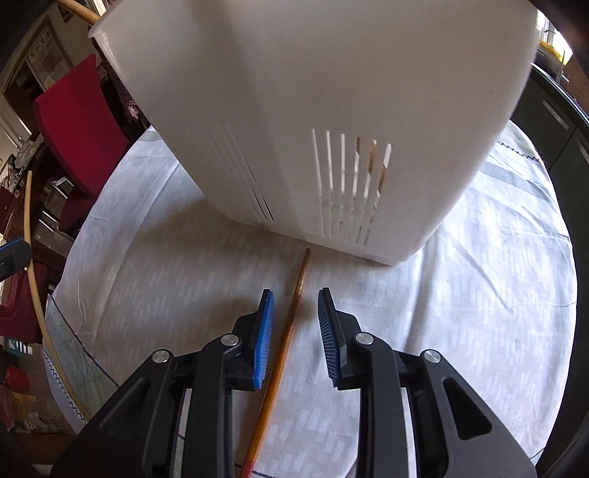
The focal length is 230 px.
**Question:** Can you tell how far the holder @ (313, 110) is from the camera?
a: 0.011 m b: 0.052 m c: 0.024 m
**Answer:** b

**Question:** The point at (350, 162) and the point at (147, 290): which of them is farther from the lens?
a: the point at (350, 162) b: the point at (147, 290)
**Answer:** b

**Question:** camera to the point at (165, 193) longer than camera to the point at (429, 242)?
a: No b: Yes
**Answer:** b

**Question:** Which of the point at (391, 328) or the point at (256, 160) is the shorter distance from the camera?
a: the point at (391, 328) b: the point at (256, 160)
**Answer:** b

